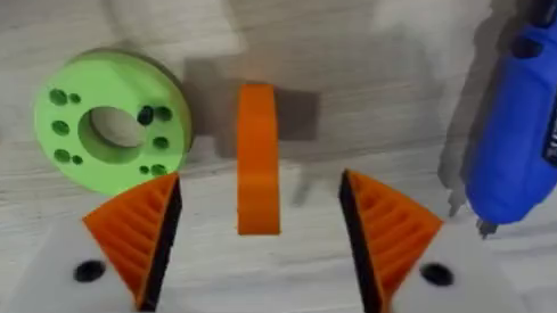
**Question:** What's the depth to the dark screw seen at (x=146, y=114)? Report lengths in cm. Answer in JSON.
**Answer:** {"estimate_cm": 22.0}

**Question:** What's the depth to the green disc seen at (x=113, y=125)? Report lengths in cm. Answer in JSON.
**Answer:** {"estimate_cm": 25.3}

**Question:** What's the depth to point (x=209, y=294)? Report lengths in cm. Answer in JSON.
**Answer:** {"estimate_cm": 33.5}

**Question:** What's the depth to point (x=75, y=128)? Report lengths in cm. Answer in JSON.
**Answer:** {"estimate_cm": 23.2}

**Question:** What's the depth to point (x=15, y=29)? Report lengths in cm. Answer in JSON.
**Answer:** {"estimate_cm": 22.2}

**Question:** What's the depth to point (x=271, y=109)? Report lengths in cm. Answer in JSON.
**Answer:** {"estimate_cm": 21.5}

